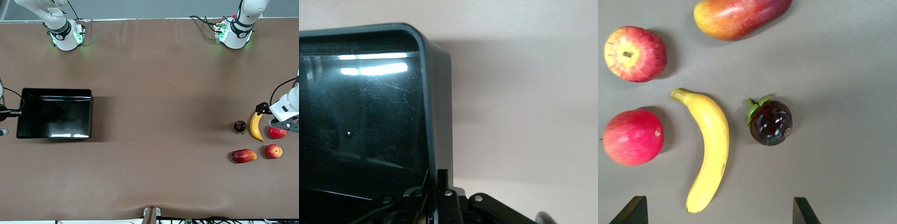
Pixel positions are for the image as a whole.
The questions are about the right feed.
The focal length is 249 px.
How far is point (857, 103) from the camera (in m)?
0.35
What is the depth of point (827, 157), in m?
0.38
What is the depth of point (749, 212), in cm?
40.6
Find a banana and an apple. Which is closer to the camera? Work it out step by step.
Banana: pixel (710, 145), depth ≈ 34.2 cm
Apple: pixel (634, 54), depth ≈ 29.2 cm
Depths: 29.2 < 34.2
Closer: apple
